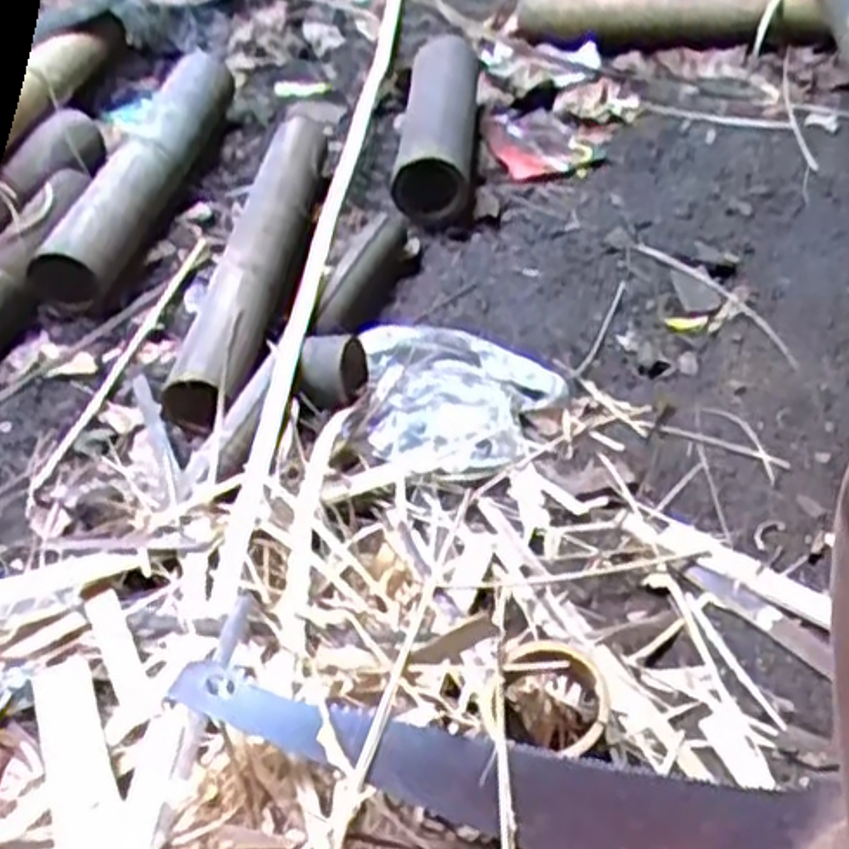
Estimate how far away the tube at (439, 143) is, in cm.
127.5
